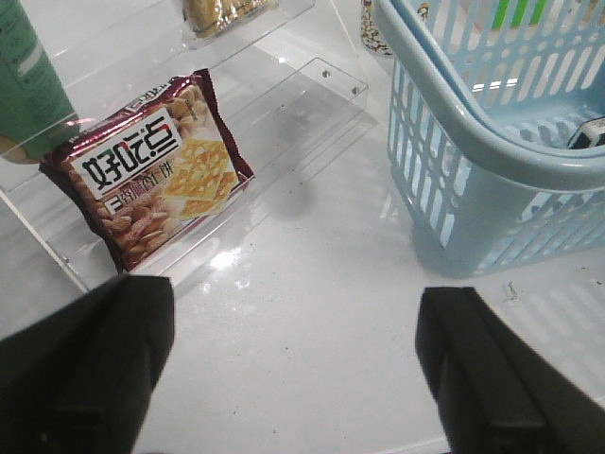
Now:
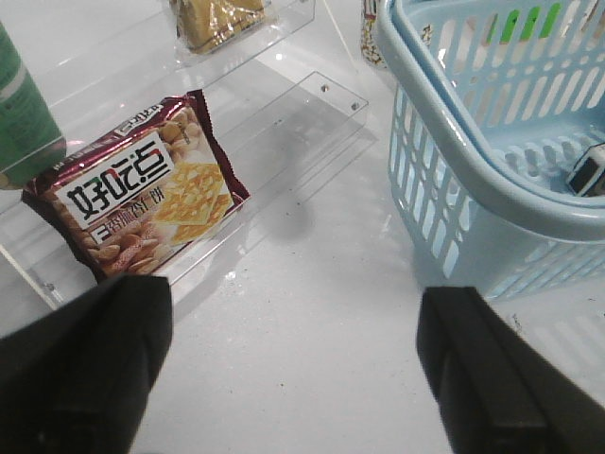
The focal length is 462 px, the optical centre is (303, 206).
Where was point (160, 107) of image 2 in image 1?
[168, 85]
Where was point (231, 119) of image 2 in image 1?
[235, 104]
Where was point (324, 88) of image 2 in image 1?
[325, 74]
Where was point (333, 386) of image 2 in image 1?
[336, 350]
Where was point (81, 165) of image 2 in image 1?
[95, 138]
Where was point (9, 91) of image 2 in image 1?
[28, 65]
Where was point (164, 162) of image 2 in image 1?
[173, 137]
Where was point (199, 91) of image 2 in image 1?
[205, 70]
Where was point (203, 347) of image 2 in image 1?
[212, 316]
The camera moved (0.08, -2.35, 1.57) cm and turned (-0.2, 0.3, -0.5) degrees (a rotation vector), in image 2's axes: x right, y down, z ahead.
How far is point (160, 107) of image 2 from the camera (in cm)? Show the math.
In image 1: (168, 85)
Lens distortion: small
Corrected for the turn = (168, 85) rotated by (0.2, -0.3, 0.5) degrees = (166, 82)
Shift in y = 82 - 107 = -25 px
Pixels from centre = 82 - 206 = -124 px
Depth = (focal length × move down - pixels from centre × move ahead) / shift = (462 × (-2.35) - (-124) × 1.57) / (-25) = (-1085.7 - (-194.68)) / (-25) = -891.02 / (-25) = 35.6 cm
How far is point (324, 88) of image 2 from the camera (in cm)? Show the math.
In image 1: (325, 74)
Lens distortion: small
Corrected for the turn = (325, 74) rotated by (0.2, -0.3, 0.5) degrees = (324, 72)
Shift in y = 72 - 88 = -16 px
Pixels from centre = 72 - 206 = -134 px
Depth = (focal length × move down - pixels from centre × move ahead) / shift = (462 × (-2.35) - (-134) × 1.57) / (-16) = (-1085.7 - (-210.38)) / (-16) = -875.32 / (-16) = 54.7 cm
